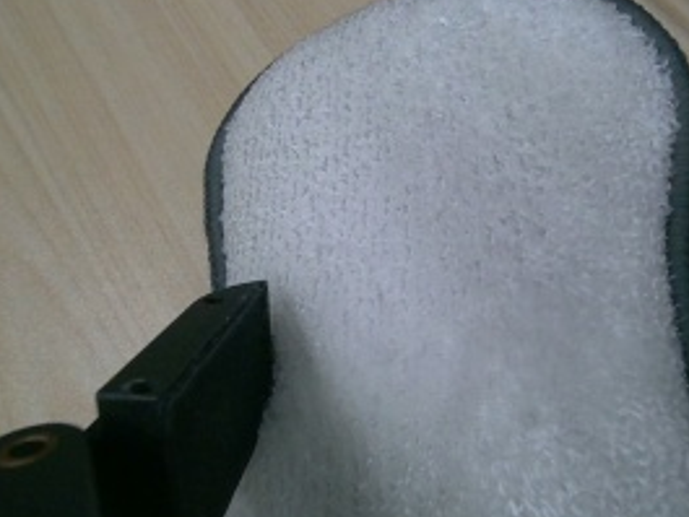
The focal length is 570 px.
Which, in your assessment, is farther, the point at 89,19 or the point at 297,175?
the point at 89,19

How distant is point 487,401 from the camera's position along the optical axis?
0.08 m

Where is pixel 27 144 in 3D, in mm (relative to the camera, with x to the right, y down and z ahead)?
(-77, -28, 151)

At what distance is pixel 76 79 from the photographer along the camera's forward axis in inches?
6.13

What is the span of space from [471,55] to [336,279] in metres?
0.05

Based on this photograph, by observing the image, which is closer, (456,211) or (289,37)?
(456,211)

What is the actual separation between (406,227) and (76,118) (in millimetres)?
98

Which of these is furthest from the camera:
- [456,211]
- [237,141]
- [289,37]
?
[289,37]

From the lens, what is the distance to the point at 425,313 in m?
0.09

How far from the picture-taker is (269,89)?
120 millimetres

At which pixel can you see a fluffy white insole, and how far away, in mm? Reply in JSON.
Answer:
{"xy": [466, 263], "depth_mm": 91}

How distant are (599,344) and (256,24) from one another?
11.8 cm

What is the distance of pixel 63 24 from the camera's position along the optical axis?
0.17 metres

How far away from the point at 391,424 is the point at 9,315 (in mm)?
94

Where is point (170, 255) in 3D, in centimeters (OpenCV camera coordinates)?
(-3.8, 0.0, 13.0)

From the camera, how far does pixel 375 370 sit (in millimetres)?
89

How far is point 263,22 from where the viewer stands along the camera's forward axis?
15.1 cm

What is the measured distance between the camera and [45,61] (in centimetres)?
16.1
